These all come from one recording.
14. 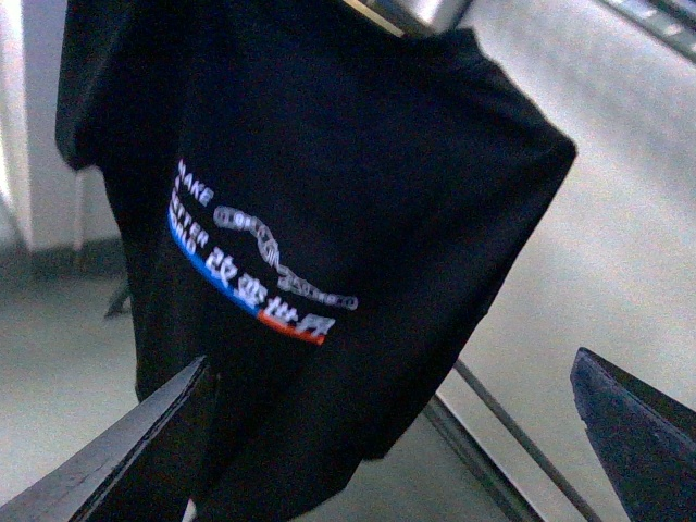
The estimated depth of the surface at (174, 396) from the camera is 0.084 metres.
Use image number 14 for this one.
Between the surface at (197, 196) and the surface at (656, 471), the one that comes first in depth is the surface at (656, 471).
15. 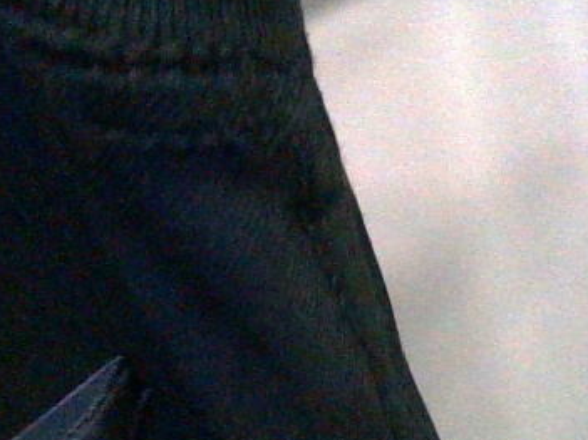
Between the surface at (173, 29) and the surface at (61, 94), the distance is 0.013 metres.
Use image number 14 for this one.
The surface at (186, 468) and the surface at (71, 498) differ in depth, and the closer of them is the surface at (71, 498).
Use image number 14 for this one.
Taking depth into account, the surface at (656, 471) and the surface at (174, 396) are 0.090 metres apart.
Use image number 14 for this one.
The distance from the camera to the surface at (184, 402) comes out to 0.084 metres.
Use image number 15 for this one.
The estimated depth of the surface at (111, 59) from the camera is 0.066 metres.
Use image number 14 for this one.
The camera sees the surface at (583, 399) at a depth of 0.097 metres.
